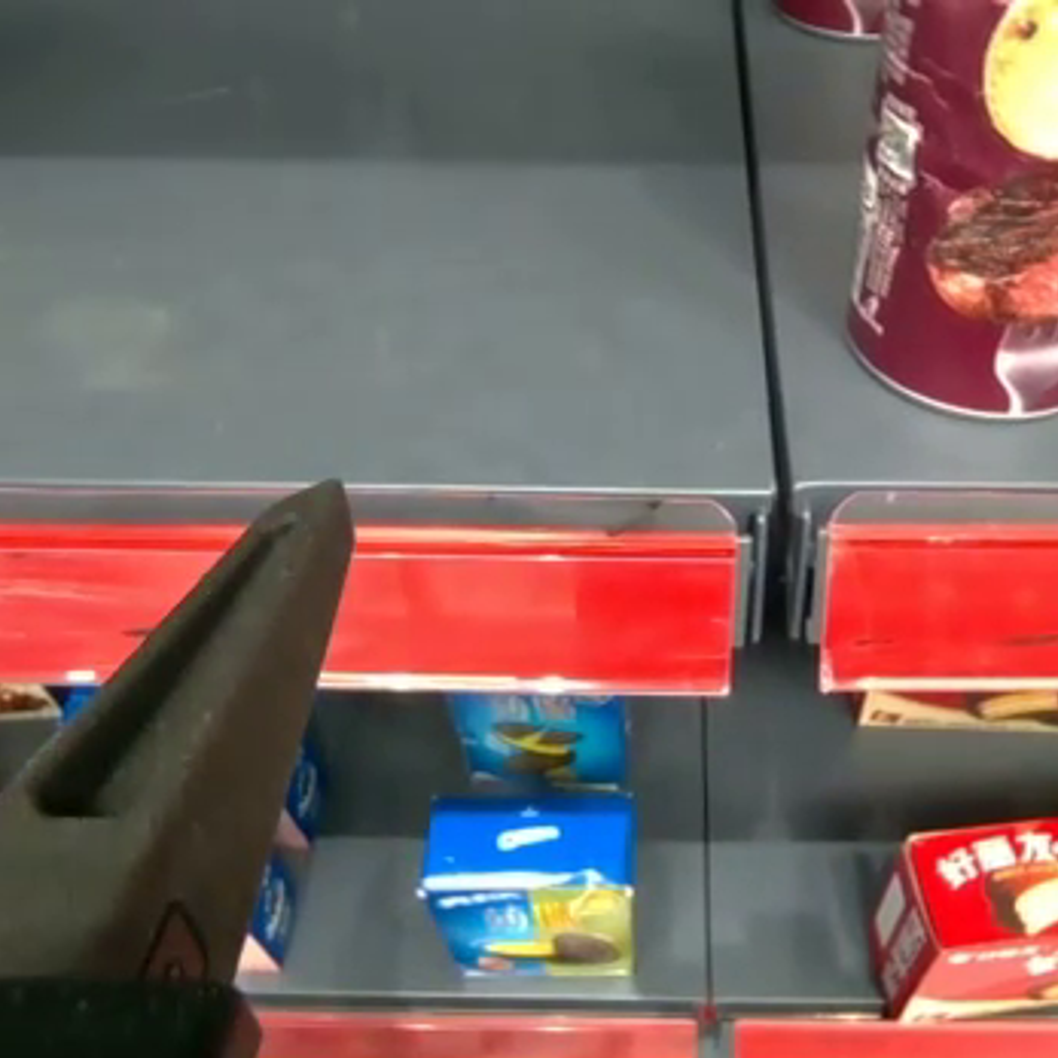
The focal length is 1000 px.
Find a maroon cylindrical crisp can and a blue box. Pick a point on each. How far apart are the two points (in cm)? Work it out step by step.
Maroon cylindrical crisp can: at (1056, 102), depth ≈ 17.5 cm
Blue box: at (529, 858), depth ≈ 44.8 cm
Gap across the image ≈ 25.5 cm
Depth gap = 44.8 − 17.5 = 27.3 cm
Distance = √(gap across the image² + depth gap²) = √(25.5² + 27.3²) = 37.4 cm
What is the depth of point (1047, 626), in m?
0.218
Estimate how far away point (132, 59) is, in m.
0.342
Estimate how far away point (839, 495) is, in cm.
21.9
